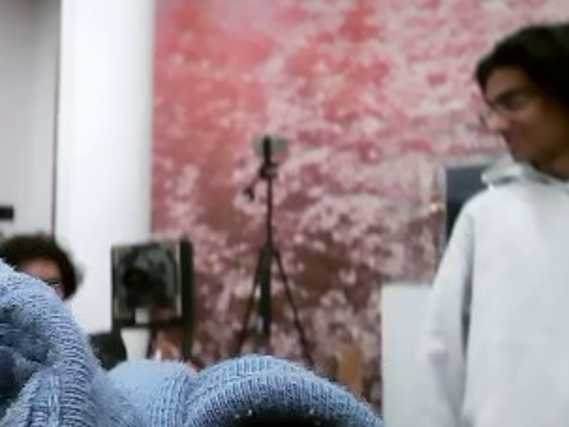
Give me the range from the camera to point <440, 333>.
1.139 m.
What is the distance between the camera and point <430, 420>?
It's 1.136 m away.
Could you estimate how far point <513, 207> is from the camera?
Close to 1.083 m.
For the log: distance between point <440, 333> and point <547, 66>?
It's about 0.445 m.
